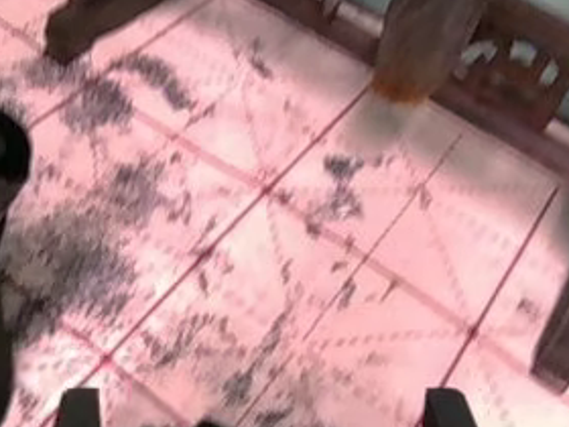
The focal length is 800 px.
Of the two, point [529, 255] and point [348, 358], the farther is point [529, 255].
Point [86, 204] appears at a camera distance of 12.5 in.
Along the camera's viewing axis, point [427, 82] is 11.4 in out.
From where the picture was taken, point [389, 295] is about 12.6 in away.
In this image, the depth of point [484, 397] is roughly 11.9 in.
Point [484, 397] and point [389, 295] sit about 2.0 in from each other.
